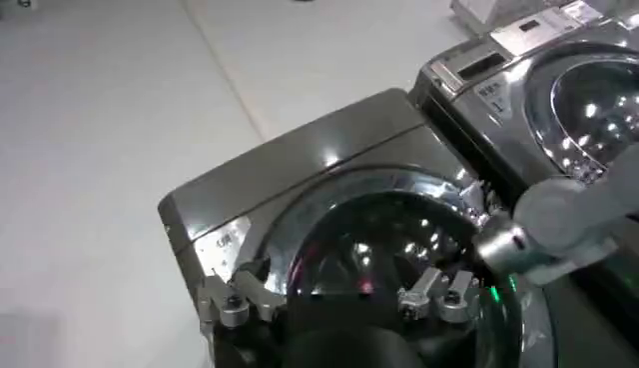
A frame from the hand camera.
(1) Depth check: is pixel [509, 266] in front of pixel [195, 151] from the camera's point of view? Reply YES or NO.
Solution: YES.
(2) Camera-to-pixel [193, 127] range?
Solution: 177cm.
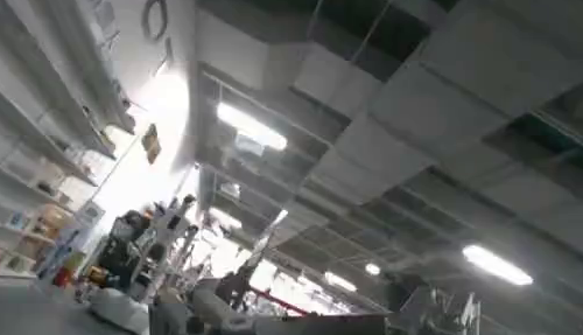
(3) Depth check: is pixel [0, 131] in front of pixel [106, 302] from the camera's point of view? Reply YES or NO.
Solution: YES.
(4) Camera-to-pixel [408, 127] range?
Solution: 415cm.
